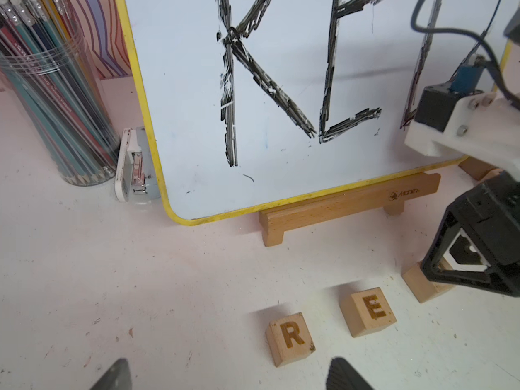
### From this vantage point, how far off is the whiteboard at <287, 167>?
a. 44.7 cm
b. 78.8 cm
c. 25.4 cm
c

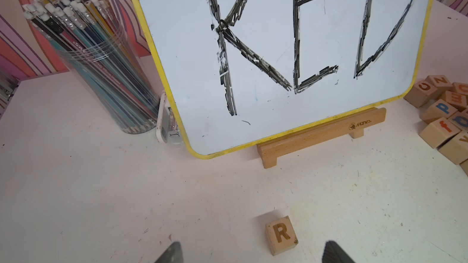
### From this vantage point, how far off is the whiteboard at <302, 45>?
a. 12.6 cm
b. 23.0 cm
b

